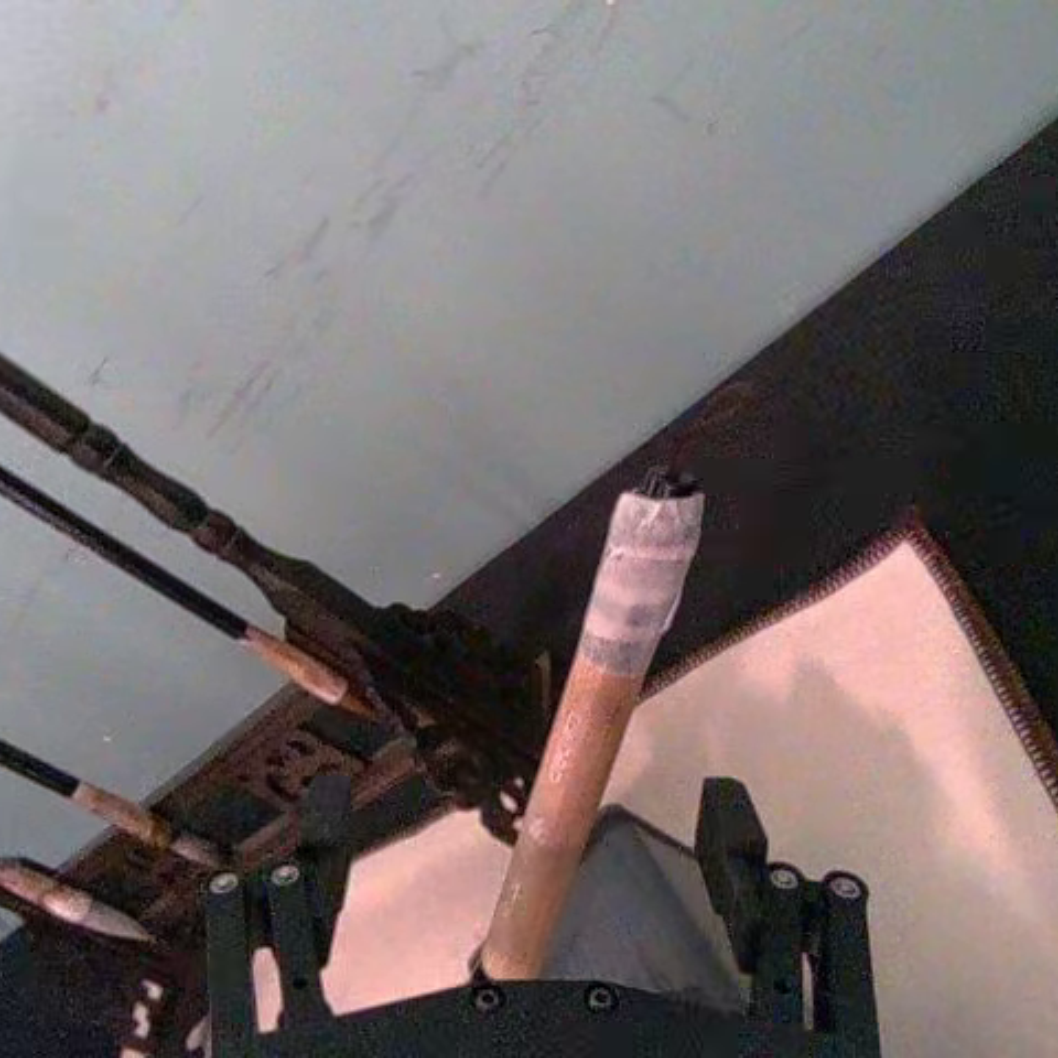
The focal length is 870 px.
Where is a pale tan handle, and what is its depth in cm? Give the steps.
Pixel: (565, 774)
Opposite edges: (553, 716), (622, 738)
Size in the image = √((622 − 553)² + (738 − 716)²) = 72 px
Real size ≈ 1.3 cm
Depth = focal length × real size ÷ size in the image = 870 × 1.3 ÷ 72 = 15.7 cm
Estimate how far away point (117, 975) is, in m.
0.405
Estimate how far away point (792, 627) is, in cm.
28.1
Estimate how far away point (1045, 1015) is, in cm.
17.4
